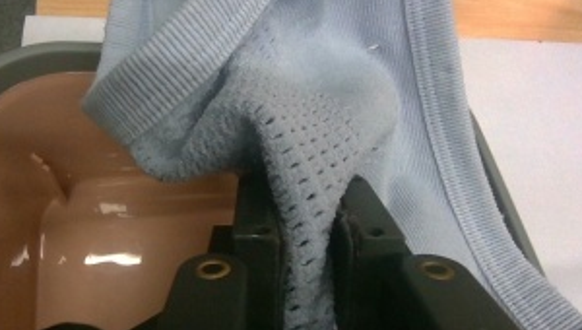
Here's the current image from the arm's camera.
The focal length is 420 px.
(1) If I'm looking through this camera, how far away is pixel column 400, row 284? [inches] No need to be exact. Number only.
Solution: 3
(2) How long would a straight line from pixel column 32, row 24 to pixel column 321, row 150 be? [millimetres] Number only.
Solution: 241
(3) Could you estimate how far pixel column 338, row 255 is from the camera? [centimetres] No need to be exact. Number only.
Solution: 9
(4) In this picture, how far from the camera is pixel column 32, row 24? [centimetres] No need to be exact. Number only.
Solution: 25
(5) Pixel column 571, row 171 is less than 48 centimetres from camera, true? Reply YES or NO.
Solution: YES.
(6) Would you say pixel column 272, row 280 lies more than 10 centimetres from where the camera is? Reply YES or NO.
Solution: NO.
